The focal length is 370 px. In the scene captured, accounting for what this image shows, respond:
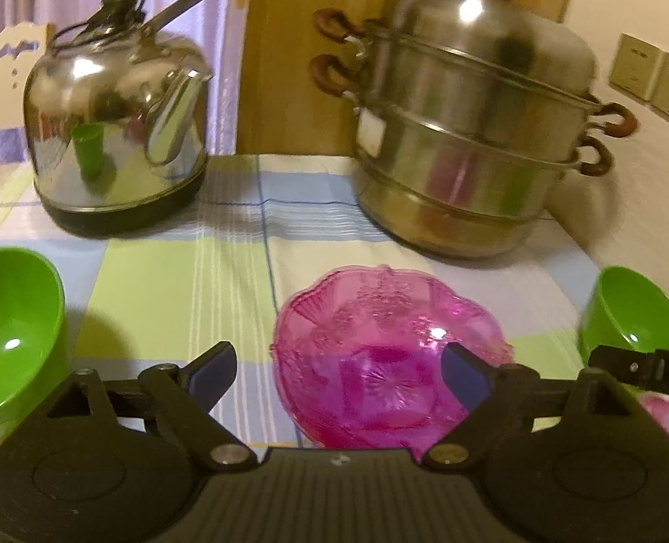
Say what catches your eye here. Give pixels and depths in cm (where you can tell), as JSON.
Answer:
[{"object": "pink glass plate", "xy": [389, 355]}, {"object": "checked tabletop", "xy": [174, 290], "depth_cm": 31.6}]

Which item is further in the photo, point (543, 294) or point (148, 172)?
point (543, 294)

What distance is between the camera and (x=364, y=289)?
0.31 metres

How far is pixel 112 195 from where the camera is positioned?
31.6 cm

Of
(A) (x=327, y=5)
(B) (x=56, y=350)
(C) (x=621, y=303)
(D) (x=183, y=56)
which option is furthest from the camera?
(A) (x=327, y=5)

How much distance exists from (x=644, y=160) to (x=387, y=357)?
450 millimetres

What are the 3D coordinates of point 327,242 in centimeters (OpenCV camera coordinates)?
(-0.8, -3.2, 40.2)

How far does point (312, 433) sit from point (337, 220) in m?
0.28

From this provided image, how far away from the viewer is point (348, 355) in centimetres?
28.5

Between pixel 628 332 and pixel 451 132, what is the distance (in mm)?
310

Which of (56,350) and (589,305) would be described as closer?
(56,350)

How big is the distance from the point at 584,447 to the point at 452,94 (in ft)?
1.01

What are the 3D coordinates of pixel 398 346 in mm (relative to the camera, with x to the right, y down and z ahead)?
(51, 60, 293)

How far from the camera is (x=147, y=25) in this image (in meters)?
0.25

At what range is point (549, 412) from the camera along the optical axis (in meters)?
0.08

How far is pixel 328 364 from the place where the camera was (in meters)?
0.27

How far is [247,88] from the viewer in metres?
0.46

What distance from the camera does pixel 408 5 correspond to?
27.7 centimetres
